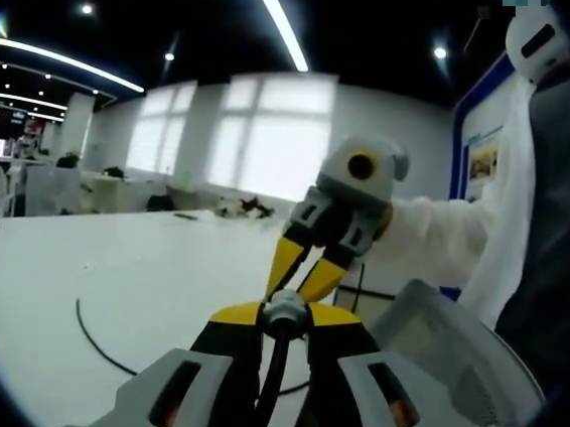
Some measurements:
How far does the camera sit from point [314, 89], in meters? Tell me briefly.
The distance between the lens and point [314, 89] is 2.413 meters.
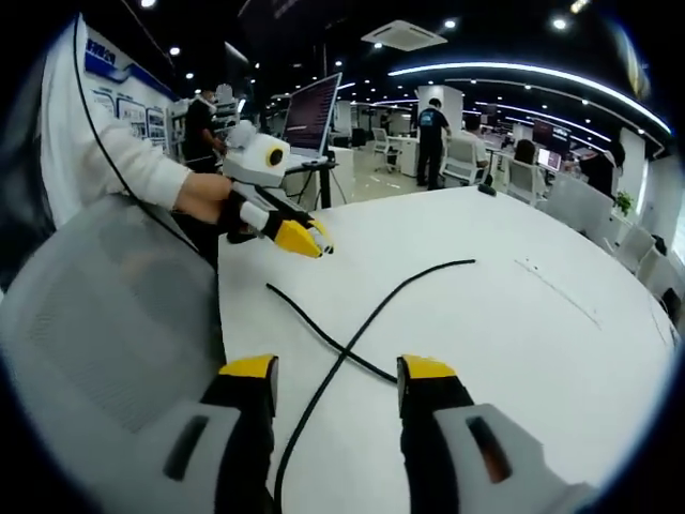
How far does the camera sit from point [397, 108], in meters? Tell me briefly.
The distance between the lens and point [397, 108] is 4.869 meters.
